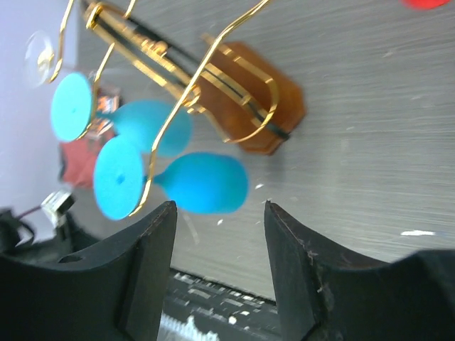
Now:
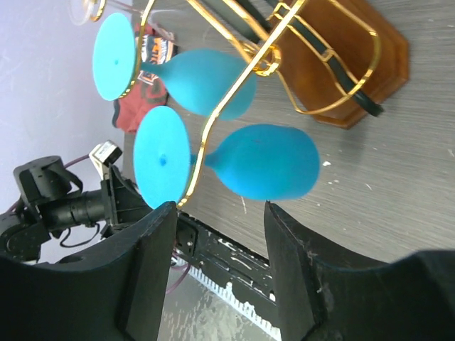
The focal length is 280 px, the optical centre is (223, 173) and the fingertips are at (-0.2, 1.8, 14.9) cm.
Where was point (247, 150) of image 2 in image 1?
[189, 170]
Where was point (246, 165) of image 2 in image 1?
[189, 182]
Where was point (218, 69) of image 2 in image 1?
[158, 112]
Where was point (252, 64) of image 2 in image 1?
[182, 97]
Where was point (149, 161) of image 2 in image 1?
[108, 181]
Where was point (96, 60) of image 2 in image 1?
[54, 110]
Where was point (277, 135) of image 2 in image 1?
[211, 158]
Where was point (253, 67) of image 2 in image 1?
[183, 99]
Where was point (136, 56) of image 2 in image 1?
[92, 104]
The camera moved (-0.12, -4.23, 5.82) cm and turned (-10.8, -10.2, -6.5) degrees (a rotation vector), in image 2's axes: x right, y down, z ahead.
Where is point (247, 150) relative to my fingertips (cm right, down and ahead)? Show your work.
Same point in image 1: (189, 170)
Lens distortion: small
With the camera's turn undone = (189, 170) rotated by (10.8, 10.2, 6.5) degrees = (242, 116)
Parallax in y = 116 − 150 = -34 px
Pixels from centre = 116 − 173 = -57 px
Depth = (focal length × move down − pixels from centre × move ahead) / parallax = (280 × (-4.23) − (-57) × 5.82) / (-34) = (-1184.4 − (-331.74)) / (-34) = -852.66 / (-34) = 25.1 cm
Right of the camera = (x − centre x) × depth / focal length = (247 − 223) × 25.1 / 280 = 2.2 cm
Down from the camera = (y − centre y) × depth / focal length = (150 − 173) × 25.1 / 280 = -2.1 cm
Offset = (right, down, depth) − fingertips = (2.2, -2.1, 25.1) − (-0.2, 1.8, 14.9) = (2.4, -3.9, 10.2) cm
Between the fingers? no
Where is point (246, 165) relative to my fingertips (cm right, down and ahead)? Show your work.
Same point in image 1: (189, 182)
Lens distortion: small
With the camera's turn undone = (189, 182) rotated by (10.8, 10.2, 6.5) degrees = (241, 128)
Parallax in y = 128 − 165 = -37 px
Pixels from centre = 128 − 173 = -45 px
Depth = (focal length × move down − pixels from centre × move ahead) / parallax = (280 × (-4.23) − (-45) × 5.82) / (-37) = (-1184.4 − (-261.9)) / (-37) = -922.5 / (-37) = 24.9 cm
Right of the camera = (x − centre x) × depth / focal length = (246 − 223) × 24.9 / 280 = 2.0 cm
Down from the camera = (y − centre y) × depth / focal length = (165 − 173) × 24.9 / 280 = -0.7 cm
Offset = (right, down, depth) − fingertips = (2.0, -0.7, 24.9) − (-0.2, 1.8, 14.9) = (2.2, -2.5, 10.0) cm
Between the fingers? no
